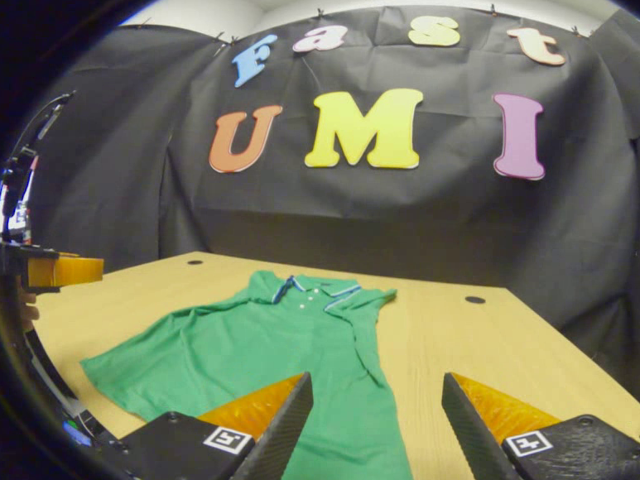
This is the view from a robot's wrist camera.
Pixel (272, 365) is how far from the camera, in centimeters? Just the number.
32
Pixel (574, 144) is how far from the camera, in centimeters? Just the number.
47
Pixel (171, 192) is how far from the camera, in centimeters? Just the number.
99
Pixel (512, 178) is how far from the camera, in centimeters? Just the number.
58
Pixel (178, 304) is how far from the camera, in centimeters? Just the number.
49
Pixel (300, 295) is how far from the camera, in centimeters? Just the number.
59
